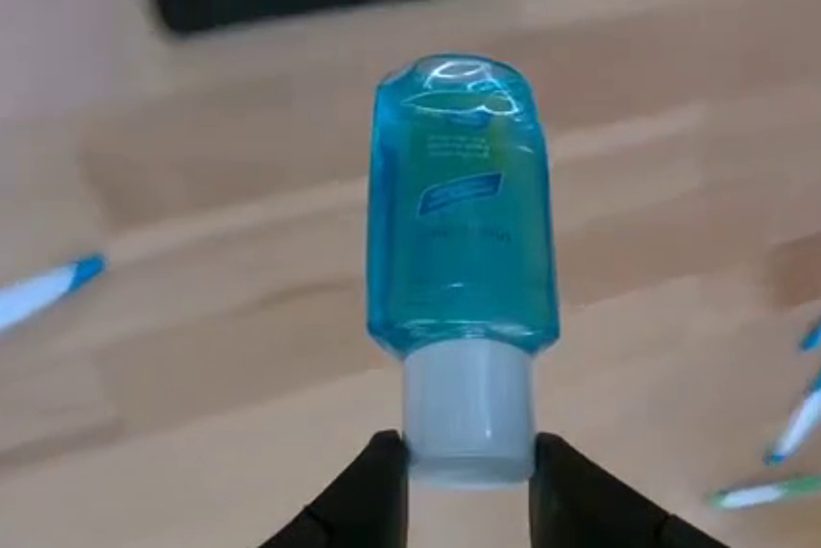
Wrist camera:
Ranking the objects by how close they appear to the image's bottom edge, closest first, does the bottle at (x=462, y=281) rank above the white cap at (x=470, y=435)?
No.
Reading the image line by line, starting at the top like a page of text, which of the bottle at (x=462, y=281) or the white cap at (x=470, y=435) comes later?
The white cap.
